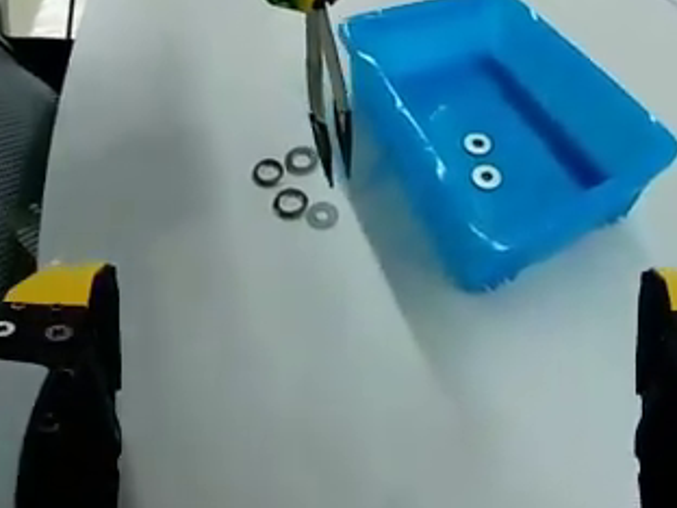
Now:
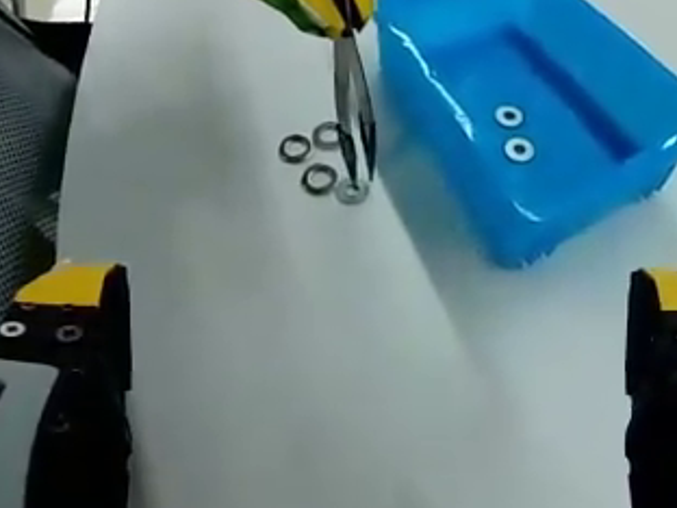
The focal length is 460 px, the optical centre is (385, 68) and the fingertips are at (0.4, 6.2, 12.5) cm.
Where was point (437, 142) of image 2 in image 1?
[405, 169]
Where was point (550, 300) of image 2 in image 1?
[516, 324]
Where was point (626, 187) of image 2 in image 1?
[591, 214]
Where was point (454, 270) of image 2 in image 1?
[420, 294]
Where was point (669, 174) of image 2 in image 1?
[634, 201]
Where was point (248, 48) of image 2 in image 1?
[225, 72]
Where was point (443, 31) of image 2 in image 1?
[415, 59]
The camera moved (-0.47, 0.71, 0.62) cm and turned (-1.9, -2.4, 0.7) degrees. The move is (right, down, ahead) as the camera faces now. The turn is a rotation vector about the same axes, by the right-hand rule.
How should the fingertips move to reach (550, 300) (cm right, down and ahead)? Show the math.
Same point in image 1: (516, 324)
Lens distortion: too large to triangulate
Estimated depth ≈ 17.2 cm
Right of the camera ≈ 7.1 cm
Down from the camera ≈ 10.1 cm
From the fingertips = (right, down, depth) - fingertips = (7.1, 10.1, 17.2) - (0.4, 6.2, 12.5) = (6.7, 3.9, 4.7) cm
Between the fingers? no
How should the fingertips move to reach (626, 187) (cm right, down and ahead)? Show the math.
Same point in image 1: (591, 214)
Lens distortion: too large to triangulate
Estimated depth ≈ 16.1 cm
Right of the camera ≈ 9.6 cm
Down from the camera ≈ 4.8 cm
From the fingertips = (right, down, depth) - fingertips = (9.6, 4.8, 16.1) - (0.4, 6.2, 12.5) = (9.2, -1.4, 3.6) cm
Between the fingers? no
